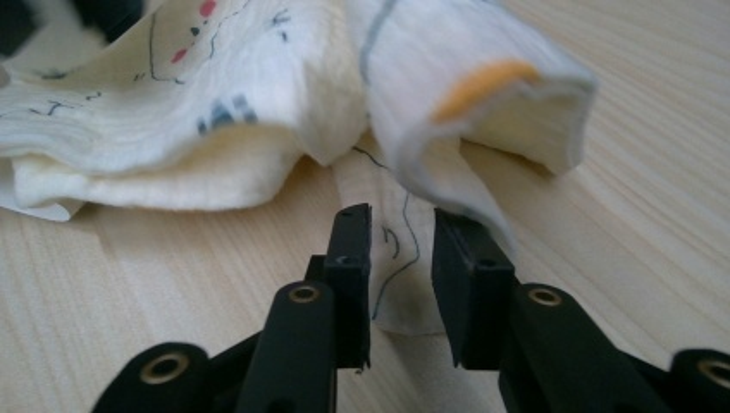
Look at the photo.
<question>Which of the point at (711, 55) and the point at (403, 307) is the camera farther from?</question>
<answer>point at (711, 55)</answer>
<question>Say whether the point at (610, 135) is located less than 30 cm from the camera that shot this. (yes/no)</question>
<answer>yes</answer>
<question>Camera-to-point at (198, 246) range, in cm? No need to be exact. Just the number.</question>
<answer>13</answer>
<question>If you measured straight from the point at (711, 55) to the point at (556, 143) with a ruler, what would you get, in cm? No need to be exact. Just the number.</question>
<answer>14</answer>
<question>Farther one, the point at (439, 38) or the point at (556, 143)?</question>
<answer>point at (556, 143)</answer>
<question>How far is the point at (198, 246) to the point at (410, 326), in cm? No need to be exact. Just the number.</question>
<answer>8</answer>
